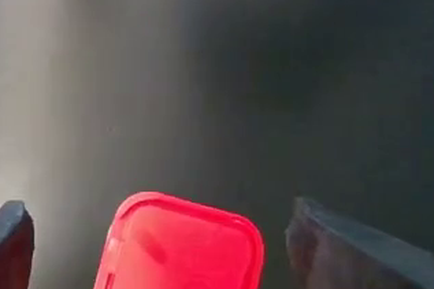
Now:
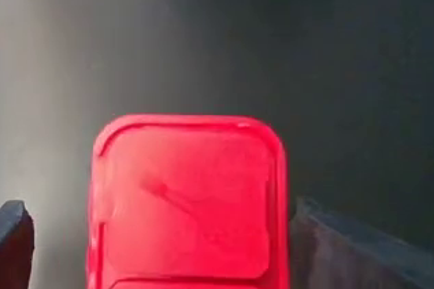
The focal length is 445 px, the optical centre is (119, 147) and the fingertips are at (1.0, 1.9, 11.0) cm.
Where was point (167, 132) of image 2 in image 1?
[178, 214]
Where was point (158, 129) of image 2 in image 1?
[171, 210]
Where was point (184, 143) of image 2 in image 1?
[188, 226]
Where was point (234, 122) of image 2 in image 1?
[231, 218]
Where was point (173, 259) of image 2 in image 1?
out of view
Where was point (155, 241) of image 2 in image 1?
out of view
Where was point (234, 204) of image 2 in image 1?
[217, 284]
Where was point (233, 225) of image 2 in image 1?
out of view
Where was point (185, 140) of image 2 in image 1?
[190, 224]
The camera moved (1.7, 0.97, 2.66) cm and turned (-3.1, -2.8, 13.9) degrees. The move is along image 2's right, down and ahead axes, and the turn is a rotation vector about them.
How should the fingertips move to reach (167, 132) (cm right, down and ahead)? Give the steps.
Same point in image 1: (178, 214)
Lens distortion: small
With the camera's turn undone = (178, 214) rotated by (3.1, 2.8, -13.9) degrees = (211, 171)
Shift in x = 211 - 167 = 44 px
Pixels from centre = 211 - 119 = 92 px
Depth = (focal length · move right - pixels from centre · move ahead) / shift = (445 · 1.7 - 92 · 2.66) / 44 = (756.5 - 244.72) / 44 = 511.78 / 44 = 11.6 cm
Right of the camera = (x - centre x) · depth / focal length = (167 - 119) · 11.6 / 445 = 1.3 cm
Down from the camera = (y - centre y) · depth / focal length = (132 - 147) · 11.6 / 445 = -0.4 cm
From the fingertips = (right, down, depth) - fingertips = (1.3, -0.4, 11.6) - (1.0, 1.9, 11.0) = (0.3, -2.3, 0.6) cm
Between the fingers? no
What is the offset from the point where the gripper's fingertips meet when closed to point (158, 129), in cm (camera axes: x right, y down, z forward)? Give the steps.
Same point in image 1: (171, 210)
Lens distortion: small
With the camera's turn undone = (171, 210) rotated by (3.1, 2.8, -13.9) degrees = (203, 169)
Shift in x = 203 - 158 = 45 px
Pixels from centre = 203 - 119 = 84 px
Depth = (focal length · move right - pixels from centre · move ahead) / shift = (445 · 1.7 - 84 · 2.66) / 45 = (756.5 - 223.44) / 45 = 533.06 / 45 = 11.8 cm
Right of the camera = (x - centre x) · depth / focal length = (158 - 119) · 11.8 / 445 = 1.0 cm
Down from the camera = (y - centre y) · depth / focal length = (129 - 147) · 11.8 / 445 = -0.5 cm
From the fingertips = (right, down, depth) - fingertips = (1.0, -0.5, 11.8) - (1.0, 1.9, 11.0) = (0.0, -2.4, 0.8) cm
Between the fingers? no
